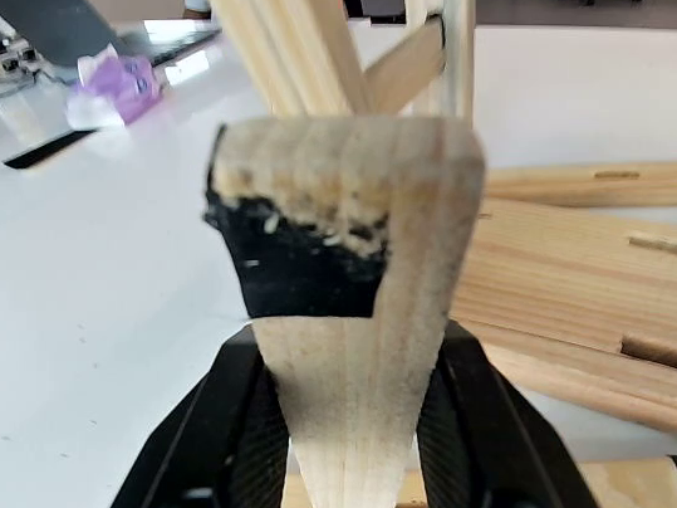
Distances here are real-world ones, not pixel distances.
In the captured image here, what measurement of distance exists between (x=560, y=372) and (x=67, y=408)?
0.274 m

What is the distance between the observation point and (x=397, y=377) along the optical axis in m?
0.065

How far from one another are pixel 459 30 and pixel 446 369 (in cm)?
21.7

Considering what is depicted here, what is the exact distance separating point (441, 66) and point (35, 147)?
595 millimetres

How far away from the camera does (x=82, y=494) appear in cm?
18.0

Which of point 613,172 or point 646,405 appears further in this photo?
point 613,172

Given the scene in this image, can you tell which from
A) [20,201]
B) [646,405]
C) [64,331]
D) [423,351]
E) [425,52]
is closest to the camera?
[423,351]

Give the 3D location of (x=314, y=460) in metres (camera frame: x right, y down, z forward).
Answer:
(-0.006, 0.050, 0.088)

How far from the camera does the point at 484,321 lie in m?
0.203

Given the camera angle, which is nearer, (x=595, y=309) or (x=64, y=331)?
(x=595, y=309)

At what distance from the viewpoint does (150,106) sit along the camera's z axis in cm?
62.5

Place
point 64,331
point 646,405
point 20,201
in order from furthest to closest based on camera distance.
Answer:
point 20,201
point 64,331
point 646,405

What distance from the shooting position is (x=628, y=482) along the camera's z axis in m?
0.137

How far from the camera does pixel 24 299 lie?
30.5cm

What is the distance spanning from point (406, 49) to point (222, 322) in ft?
0.634

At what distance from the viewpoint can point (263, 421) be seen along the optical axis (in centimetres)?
6.3

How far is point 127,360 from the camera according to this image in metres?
0.243

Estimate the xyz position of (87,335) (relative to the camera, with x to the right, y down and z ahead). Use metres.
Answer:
(-0.177, 0.057, 0.266)

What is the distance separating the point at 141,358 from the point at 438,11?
0.883 feet

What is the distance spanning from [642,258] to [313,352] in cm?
24.0

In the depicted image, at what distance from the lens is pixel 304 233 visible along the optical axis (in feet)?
0.166

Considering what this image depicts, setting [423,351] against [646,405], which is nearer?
[423,351]

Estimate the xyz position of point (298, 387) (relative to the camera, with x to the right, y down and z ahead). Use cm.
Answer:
(-0.7, 2.5, 6.8)
